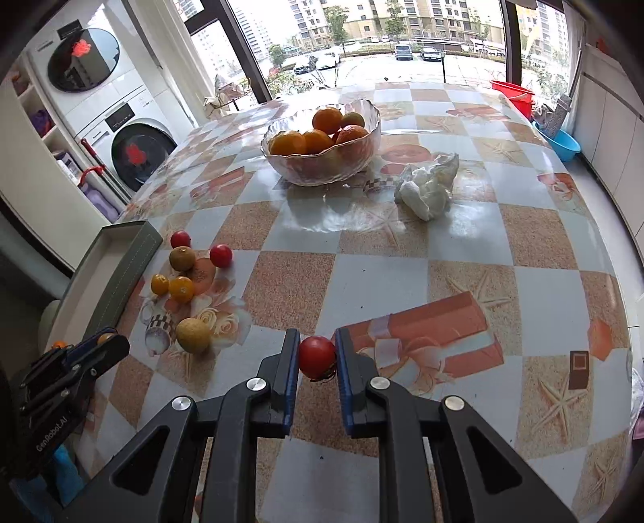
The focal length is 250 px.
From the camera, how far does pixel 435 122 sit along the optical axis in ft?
0.817

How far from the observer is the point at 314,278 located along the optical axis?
0.572 ft

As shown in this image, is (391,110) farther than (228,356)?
Yes

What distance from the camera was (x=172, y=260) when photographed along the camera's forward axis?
207 millimetres

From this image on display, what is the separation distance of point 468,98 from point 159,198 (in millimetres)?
558

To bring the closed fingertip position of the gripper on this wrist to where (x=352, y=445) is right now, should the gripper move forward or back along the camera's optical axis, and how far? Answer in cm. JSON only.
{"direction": "back", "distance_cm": 2.1}

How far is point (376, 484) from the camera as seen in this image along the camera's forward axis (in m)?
0.092

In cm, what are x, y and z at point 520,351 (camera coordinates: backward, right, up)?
(-10.3, 12.0, -4.5)

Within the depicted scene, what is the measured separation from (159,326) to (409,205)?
0.240 m

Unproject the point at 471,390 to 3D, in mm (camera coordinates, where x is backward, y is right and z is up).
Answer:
(-104, 85, -62)

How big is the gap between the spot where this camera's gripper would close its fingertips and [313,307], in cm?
3.6

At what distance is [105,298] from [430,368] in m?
0.307

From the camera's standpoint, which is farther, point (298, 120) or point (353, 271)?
point (298, 120)

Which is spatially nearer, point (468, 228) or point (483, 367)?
point (483, 367)

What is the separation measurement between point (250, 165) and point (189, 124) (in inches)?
72.69

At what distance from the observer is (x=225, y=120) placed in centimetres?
50.7

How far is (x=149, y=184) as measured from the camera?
441 mm

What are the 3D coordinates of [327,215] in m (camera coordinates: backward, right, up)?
(-0.205, 0.010, 0.051)

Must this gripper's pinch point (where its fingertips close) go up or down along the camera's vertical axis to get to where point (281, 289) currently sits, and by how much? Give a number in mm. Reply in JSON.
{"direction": "up", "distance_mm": 26}

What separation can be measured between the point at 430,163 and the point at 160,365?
31.1cm

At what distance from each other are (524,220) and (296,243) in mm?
193

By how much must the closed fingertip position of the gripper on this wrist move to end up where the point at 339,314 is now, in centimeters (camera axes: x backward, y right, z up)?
(-2.4, 1.4, 1.2)

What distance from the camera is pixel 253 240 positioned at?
0.702ft

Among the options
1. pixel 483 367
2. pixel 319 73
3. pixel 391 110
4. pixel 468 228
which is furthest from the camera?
pixel 319 73

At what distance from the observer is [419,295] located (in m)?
0.144

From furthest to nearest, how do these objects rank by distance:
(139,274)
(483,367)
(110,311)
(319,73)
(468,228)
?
(319,73) → (139,274) → (110,311) → (468,228) → (483,367)

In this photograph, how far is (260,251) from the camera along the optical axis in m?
0.205
